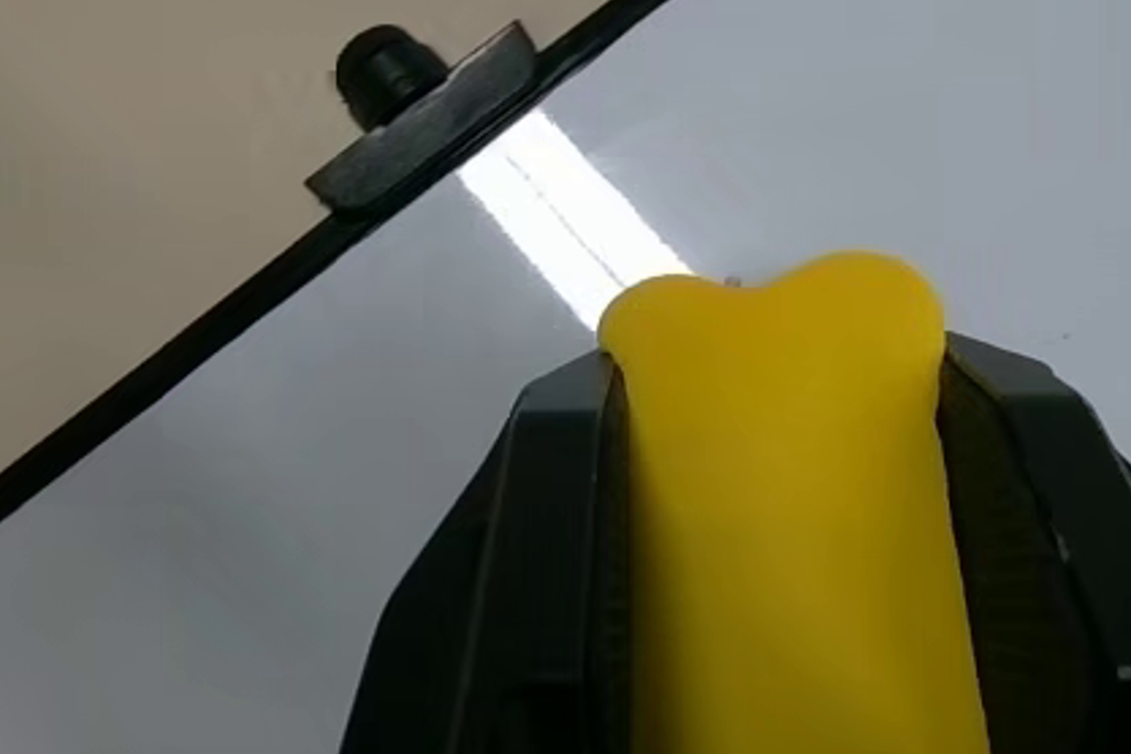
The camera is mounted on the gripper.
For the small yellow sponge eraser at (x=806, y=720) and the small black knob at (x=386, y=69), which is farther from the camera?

the small black knob

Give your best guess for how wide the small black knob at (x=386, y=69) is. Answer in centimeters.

1.2 cm

